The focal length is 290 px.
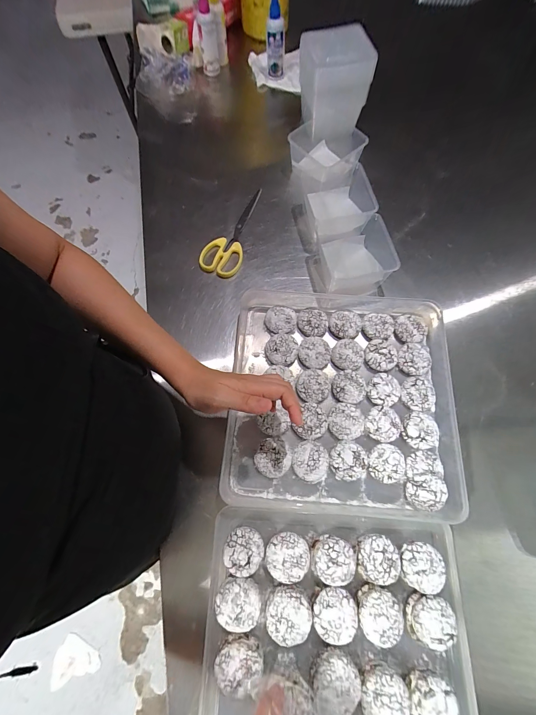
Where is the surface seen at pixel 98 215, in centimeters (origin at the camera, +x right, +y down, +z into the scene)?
(-94.2, -79.1, 162.0)

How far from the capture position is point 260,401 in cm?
28.8

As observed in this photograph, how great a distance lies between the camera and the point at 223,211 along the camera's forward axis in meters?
0.55

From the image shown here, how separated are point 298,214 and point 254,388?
399 millimetres

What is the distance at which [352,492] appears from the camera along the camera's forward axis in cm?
38.4

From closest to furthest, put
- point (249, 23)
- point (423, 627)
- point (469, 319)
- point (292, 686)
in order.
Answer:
point (292, 686), point (423, 627), point (249, 23), point (469, 319)

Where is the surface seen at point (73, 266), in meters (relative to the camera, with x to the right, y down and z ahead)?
(-0.203, -0.095, 0.304)

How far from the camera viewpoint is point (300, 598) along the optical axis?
0.33m

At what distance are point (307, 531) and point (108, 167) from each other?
2.12 meters

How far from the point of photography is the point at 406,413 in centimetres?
41.9

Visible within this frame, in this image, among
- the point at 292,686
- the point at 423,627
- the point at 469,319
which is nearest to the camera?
the point at 292,686

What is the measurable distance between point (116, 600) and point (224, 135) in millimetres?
1457

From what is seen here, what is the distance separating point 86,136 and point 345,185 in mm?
2065

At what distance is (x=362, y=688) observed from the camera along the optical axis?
30.4 centimetres

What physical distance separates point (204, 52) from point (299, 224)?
487 mm

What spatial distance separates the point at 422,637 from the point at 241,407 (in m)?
0.32

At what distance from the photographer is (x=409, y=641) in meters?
0.34

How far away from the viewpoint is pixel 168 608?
1.193 feet

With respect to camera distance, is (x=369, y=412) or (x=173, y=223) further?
(x=173, y=223)

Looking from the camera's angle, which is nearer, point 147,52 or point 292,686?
point 292,686

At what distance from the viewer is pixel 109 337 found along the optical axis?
1.006 ft

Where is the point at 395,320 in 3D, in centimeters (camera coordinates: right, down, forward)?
(20.0, -5.9, 45.7)

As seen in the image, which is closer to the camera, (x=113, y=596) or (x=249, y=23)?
(x=249, y=23)
